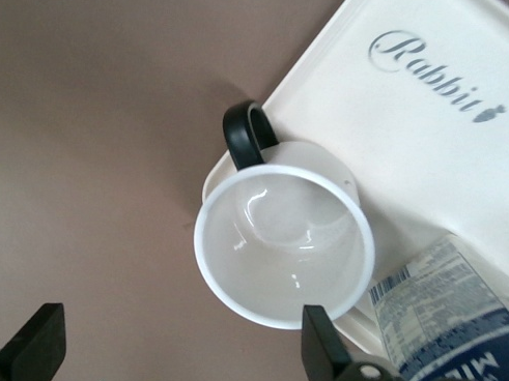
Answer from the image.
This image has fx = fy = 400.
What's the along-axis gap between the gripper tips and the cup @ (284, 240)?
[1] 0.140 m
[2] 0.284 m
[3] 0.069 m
[1] 0.140 m
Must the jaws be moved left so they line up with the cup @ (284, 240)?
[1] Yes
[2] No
[2] No
